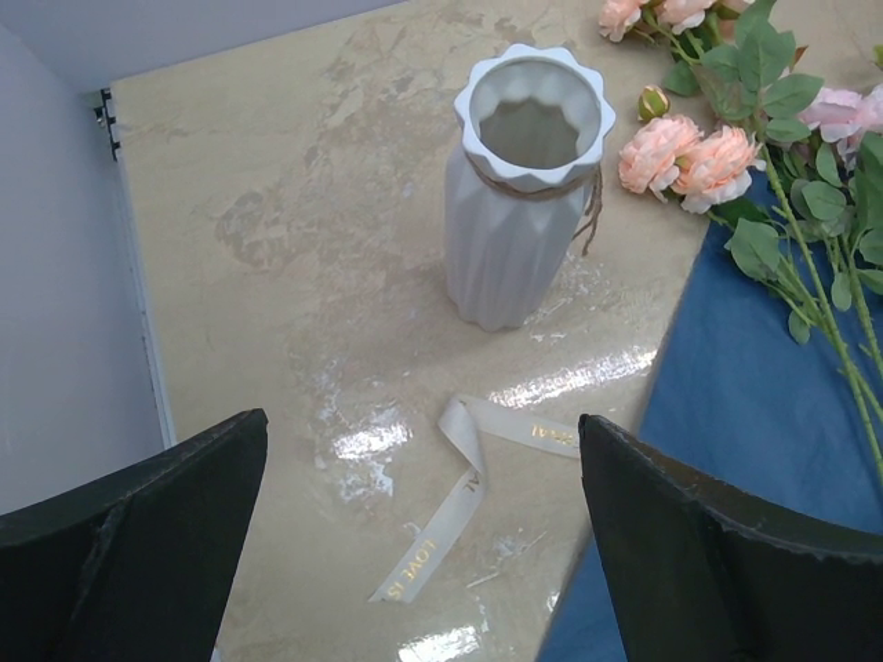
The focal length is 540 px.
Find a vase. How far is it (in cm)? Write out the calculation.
Position in the image: (534, 116)
Edges: (447, 165), (584, 207)
Size in pixels = sqrt((584 - 447)^2 + (207 - 165)^2) = 143 px
Physical size ≈ 7.3 cm
Distance = focal length * physical size / size in pixels = 540 * 7.3 / 143 = 27.6 cm
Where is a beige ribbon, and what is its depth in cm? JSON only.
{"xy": [467, 417], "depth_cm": 41.9}
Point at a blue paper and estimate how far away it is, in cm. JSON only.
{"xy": [752, 407], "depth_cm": 43.8}
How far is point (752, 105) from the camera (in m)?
0.447
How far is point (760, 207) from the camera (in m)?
0.478
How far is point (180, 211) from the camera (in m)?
0.488
